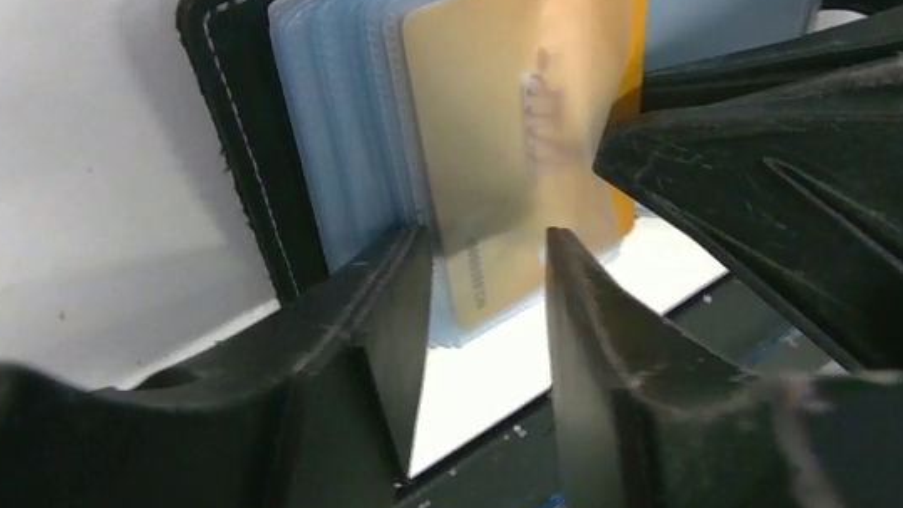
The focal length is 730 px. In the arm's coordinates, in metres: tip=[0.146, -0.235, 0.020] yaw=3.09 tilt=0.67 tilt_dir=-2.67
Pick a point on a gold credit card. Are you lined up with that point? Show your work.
Gold credit card: pixel (525, 49)
Going straight down, the gripper lands at: (469, 223)
Gap right in the picture: about 0.013 m
Gap up in the picture: about 0.037 m
Picture right, in the arm's axes = (cos(yaw), sin(yaw)) = (cos(3.09), sin(3.09)) = (-0.999, 0.052)
Picture up, in the arm's axes = (-sin(yaw), cos(yaw)) = (-0.052, -0.999)
Move = gap right * picture right + gap up * picture up = 0.013 * (-0.999, 0.052) + 0.037 * (-0.052, -0.999) = (-0.015, -0.036) m
Target = tip + move = (0.146, -0.235) + (-0.015, -0.036) = (0.131, -0.271) m
Distance to move = sqrt((-0.015)^2 + (-0.036)^2) = 0.039 m
Lined up (within 0.02 m)? 0.039 >= 0.02, so no
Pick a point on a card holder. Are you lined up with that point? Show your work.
Card holder: pixel (223, 22)
Going straight down, the gripper lands at: (469, 223)
Gap right in the picture: about -0.040 m
Gap up in the picture: about 0.053 m
Picture right, in the arm's axes = (cos(yaw), sin(yaw)) = (cos(3.09), sin(3.09)) = (-0.999, 0.052)
Picture up, in the arm's axes = (-sin(yaw), cos(yaw)) = (-0.052, -0.999)
Move = gap right * picture right + gap up * picture up = -0.040 * (-0.999, 0.052) + 0.053 * (-0.052, -0.999) = (0.037, -0.055) m
Target = tip + move = (0.146, -0.235) + (0.037, -0.055) = (0.183, -0.290) m
Distance to move = sqrt(0.037^2 + (-0.055)^2) = 0.066 m
Lined up (within 0.02 m)? 0.066 >= 0.02, so no
